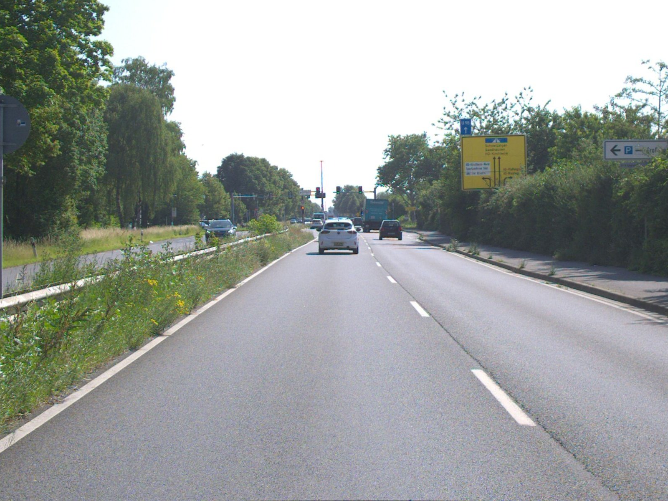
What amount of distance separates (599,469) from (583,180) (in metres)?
43.6

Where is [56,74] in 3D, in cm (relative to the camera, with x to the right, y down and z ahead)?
(-1106, -699, 5710)

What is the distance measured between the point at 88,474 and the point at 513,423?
12.1ft

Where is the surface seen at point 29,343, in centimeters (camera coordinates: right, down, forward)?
(-250, 76, 1178)

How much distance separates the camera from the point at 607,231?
151ft

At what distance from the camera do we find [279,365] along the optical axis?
1526cm

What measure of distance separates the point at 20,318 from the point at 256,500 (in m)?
5.85

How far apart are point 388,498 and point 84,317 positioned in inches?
263

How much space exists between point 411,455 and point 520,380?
4.76 m

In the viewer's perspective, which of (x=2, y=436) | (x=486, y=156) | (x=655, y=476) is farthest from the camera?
(x=486, y=156)

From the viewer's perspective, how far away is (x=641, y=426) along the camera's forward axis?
11.2m

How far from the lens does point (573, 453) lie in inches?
385

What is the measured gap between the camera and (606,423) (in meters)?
11.1

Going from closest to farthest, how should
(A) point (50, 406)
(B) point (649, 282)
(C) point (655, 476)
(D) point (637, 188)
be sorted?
(C) point (655, 476), (A) point (50, 406), (B) point (649, 282), (D) point (637, 188)

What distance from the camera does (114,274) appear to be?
67.5 ft

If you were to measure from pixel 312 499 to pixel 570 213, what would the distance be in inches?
1796

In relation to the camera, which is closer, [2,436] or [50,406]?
[2,436]

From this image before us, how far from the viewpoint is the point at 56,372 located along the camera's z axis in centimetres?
1251

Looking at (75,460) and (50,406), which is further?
(50,406)

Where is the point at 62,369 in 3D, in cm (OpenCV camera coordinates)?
(-239, 104, 1266)

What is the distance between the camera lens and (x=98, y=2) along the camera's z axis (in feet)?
194

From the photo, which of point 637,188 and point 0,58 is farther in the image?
point 0,58

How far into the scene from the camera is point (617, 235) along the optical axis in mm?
44141
